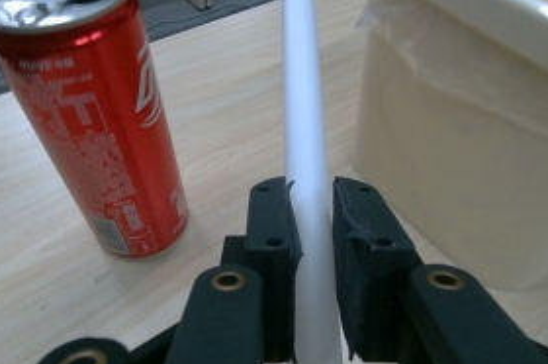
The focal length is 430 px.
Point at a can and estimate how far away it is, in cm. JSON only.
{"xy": [53, 4], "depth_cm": 14.6}
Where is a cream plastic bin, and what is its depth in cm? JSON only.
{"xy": [523, 139], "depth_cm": 17.0}
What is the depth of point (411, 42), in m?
0.18
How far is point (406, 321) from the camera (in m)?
0.07
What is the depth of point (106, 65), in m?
0.15
